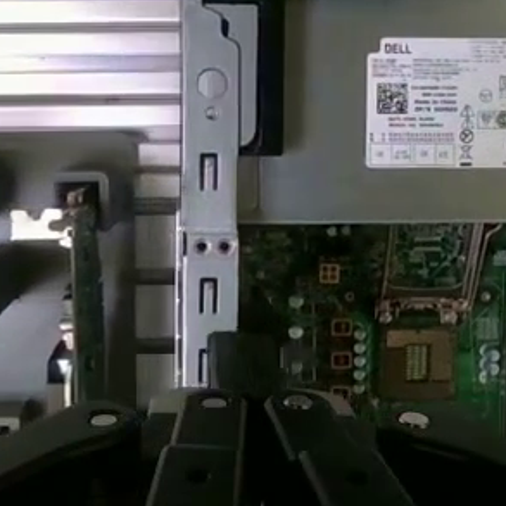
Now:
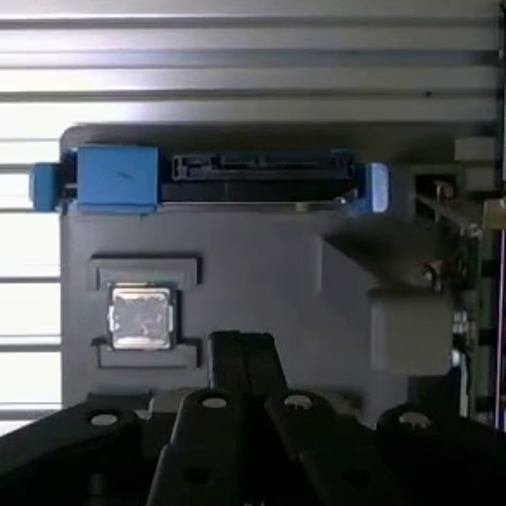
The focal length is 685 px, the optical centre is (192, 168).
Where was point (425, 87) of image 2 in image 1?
[104, 92]
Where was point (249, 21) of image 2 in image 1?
out of view
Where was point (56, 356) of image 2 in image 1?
out of view
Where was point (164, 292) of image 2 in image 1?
out of view
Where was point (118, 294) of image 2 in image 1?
out of view
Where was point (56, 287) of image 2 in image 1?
out of view
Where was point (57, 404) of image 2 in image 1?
out of view
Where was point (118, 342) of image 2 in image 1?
out of view
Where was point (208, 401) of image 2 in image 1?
on the gripper
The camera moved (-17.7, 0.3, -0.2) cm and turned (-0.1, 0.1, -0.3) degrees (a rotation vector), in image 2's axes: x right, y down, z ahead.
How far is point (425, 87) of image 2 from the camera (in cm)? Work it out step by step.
In image 1: (104, 92)
Lens distortion: small
Without the rotation = (104, 92) rotated by (0.1, -0.1, 0.3) degrees = (103, 90)
Shift in x = 103 − 425 = -322 px
Pixels from centre = 103 − 192 = -89 px
Depth = (focal length × move right − pixels from centre × move ahead) / shift = (685 × (-17.7) − (-89) × (-0.2)) / (-322) = (-12124.5 − 17.8) / (-322) = -12142.3 / (-322) = 37.7 cm
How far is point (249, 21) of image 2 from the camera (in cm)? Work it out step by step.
In image 1: out of view, so can't triangulate
Estimated depth ≈ 37.4 cm
